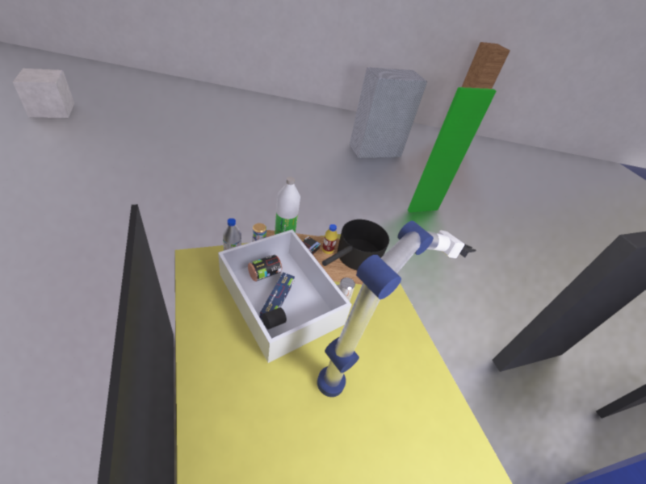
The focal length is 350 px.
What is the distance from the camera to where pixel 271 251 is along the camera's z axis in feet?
4.476

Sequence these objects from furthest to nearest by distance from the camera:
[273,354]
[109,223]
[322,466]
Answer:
[109,223], [273,354], [322,466]

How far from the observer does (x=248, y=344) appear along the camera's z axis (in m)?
1.122

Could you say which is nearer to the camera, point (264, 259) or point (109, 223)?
point (264, 259)

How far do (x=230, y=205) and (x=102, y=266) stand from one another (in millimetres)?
908

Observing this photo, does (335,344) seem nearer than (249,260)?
Yes

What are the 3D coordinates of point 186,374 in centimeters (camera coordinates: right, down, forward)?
(-40.4, 39.2, 102.3)

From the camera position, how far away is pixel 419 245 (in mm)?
907

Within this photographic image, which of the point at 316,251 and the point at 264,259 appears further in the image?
the point at 316,251

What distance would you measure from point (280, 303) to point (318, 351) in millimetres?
208

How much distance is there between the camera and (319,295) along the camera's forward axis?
1299 millimetres

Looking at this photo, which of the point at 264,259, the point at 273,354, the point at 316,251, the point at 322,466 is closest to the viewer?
the point at 322,466

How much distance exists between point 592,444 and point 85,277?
275.7 centimetres

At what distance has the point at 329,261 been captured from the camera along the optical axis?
1244 millimetres

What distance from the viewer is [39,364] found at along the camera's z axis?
5.143ft

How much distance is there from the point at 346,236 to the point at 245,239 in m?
1.015

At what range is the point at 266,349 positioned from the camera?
3.473 ft

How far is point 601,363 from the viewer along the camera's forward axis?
204.3cm

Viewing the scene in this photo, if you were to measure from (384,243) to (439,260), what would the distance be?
1165 millimetres

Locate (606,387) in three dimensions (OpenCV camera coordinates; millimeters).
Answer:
(1582, 812, 1931)

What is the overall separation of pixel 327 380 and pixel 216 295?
19.67 inches

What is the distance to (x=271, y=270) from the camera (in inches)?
50.56

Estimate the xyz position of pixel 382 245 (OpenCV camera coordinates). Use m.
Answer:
(0.255, 0.016, 1.487)
